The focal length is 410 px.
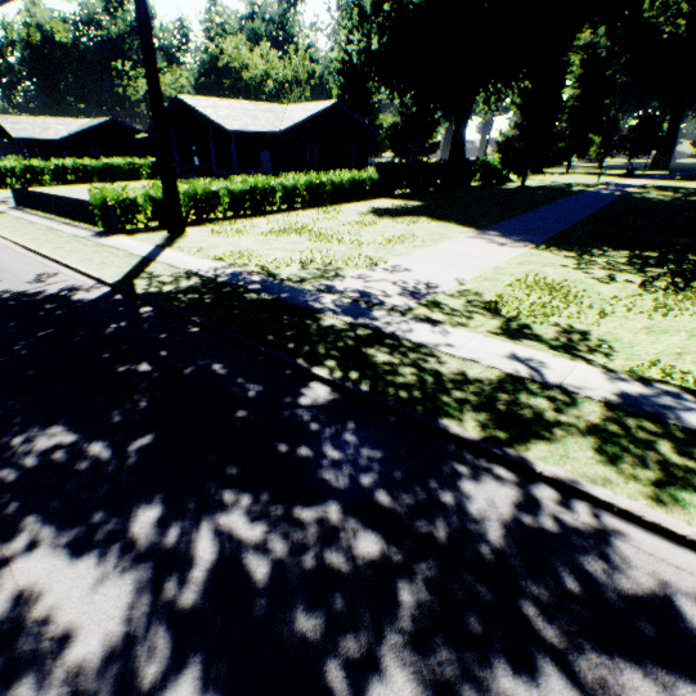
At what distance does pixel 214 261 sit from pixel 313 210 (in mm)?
13634

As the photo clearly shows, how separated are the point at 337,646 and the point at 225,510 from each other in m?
1.77

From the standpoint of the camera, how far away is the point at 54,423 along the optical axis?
551 cm

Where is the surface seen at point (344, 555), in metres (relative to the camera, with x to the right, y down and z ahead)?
(-0.04, 1.95, 3.83)

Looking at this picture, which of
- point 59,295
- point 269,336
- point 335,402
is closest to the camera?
point 335,402

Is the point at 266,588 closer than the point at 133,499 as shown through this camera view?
Yes

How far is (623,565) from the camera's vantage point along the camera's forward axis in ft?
12.7

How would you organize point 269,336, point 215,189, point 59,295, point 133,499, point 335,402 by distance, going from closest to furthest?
point 133,499, point 335,402, point 269,336, point 59,295, point 215,189

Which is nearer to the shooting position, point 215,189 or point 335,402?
point 335,402

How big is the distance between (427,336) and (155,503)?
5.70 metres

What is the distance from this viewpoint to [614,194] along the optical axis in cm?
3450

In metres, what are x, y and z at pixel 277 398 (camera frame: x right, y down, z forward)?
(-1.10, 0.78, 6.28)

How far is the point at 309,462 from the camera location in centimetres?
498

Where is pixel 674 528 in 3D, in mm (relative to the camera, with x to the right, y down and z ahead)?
(3179, 1763, 4134)

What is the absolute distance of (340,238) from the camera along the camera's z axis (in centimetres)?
1760

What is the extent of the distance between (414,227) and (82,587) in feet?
63.9

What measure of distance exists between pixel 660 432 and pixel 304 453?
15.2 ft

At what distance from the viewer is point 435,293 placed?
10965mm

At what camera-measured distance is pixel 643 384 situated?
6.71m

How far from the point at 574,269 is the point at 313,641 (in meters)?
13.5

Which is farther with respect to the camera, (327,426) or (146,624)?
(327,426)

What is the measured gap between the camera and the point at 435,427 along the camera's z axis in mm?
5571

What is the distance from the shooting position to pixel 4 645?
2983 mm
